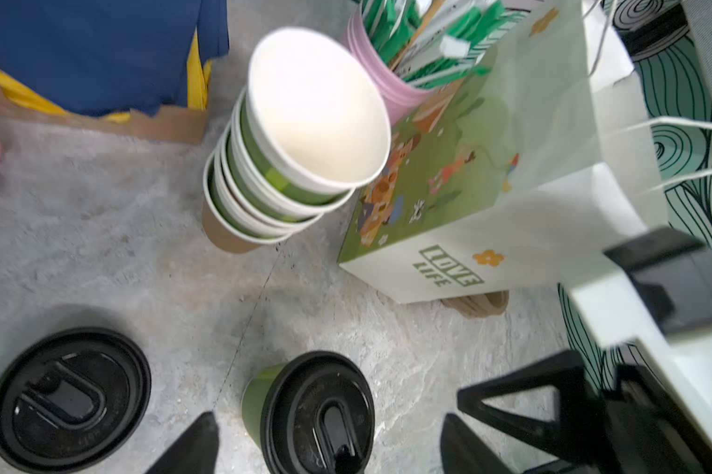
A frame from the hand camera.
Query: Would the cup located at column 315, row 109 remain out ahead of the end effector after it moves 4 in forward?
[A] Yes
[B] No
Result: A
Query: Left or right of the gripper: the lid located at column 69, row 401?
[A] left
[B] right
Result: A
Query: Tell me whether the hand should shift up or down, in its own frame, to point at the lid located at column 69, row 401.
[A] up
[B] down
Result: B
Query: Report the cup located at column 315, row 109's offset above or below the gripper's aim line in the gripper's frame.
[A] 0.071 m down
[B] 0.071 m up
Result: B
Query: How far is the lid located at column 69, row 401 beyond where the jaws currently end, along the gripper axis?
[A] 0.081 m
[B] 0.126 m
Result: A
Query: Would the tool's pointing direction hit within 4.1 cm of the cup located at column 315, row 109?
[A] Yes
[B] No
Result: B
